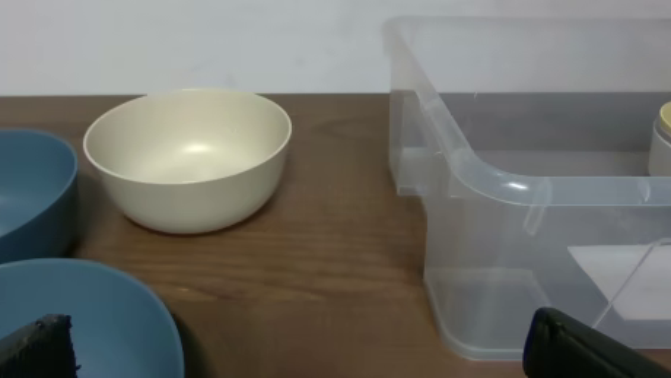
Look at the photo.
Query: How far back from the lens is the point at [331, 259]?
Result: roughly 35.1 cm
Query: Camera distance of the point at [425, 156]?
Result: roughly 32.4 cm
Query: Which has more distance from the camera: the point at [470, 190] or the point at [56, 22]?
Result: the point at [56, 22]
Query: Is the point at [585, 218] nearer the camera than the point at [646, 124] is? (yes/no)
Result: yes
